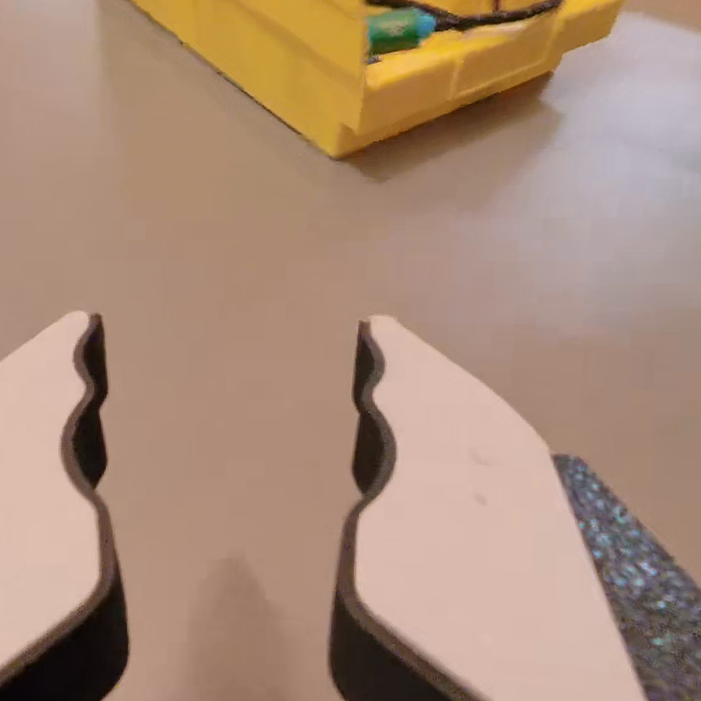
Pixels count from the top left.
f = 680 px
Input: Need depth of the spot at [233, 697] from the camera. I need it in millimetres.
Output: approx. 187 mm
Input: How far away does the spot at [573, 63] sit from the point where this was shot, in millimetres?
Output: approx. 475 mm
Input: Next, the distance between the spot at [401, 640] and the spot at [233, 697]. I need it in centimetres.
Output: approx. 14.4 cm
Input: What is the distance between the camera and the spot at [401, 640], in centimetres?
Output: approx. 6.8 cm
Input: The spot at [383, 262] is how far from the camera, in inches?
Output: approx. 12.6 in
